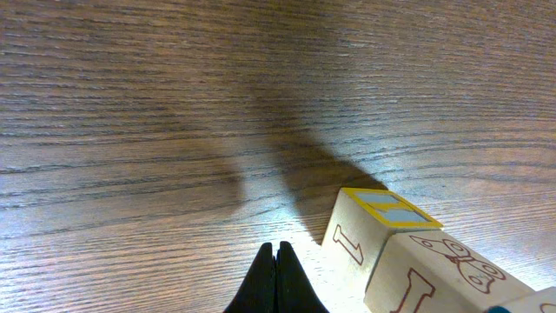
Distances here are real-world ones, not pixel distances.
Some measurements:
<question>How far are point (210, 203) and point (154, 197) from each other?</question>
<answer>0.8 in</answer>
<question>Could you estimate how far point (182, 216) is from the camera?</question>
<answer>3.9 in</answer>
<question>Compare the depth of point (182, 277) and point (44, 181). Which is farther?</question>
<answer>Point (182, 277)</answer>
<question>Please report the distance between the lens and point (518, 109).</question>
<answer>5.6 in</answer>
